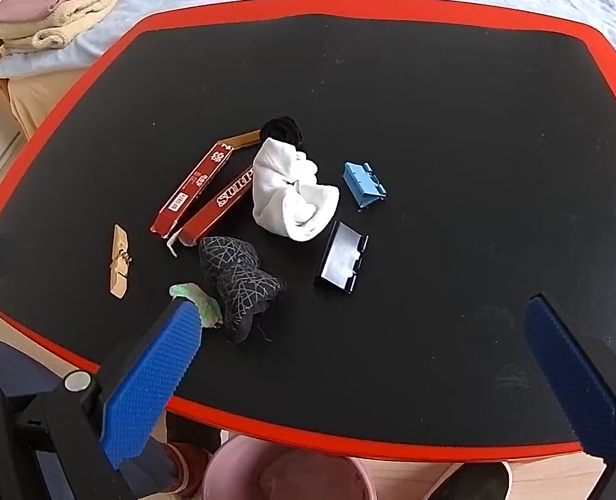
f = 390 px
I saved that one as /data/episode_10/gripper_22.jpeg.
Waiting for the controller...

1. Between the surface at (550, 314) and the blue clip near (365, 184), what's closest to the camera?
the surface at (550, 314)
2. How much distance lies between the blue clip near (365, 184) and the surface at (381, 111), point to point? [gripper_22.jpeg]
approximately 9.2 centimetres
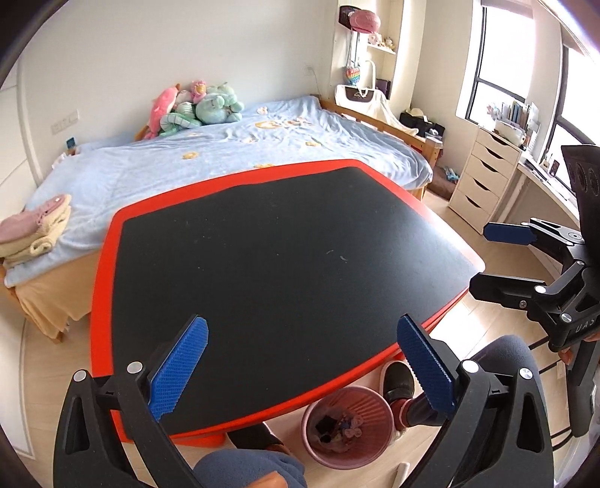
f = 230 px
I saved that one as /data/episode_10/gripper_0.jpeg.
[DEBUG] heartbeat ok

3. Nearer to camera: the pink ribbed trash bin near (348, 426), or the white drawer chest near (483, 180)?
the pink ribbed trash bin
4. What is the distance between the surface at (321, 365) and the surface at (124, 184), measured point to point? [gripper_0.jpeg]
approximately 88.2 centimetres
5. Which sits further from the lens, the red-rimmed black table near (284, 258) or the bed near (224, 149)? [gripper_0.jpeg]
the bed
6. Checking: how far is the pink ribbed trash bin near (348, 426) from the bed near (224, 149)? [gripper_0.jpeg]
approximately 106.1 centimetres
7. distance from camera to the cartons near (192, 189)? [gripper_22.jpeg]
approximately 27.8 centimetres
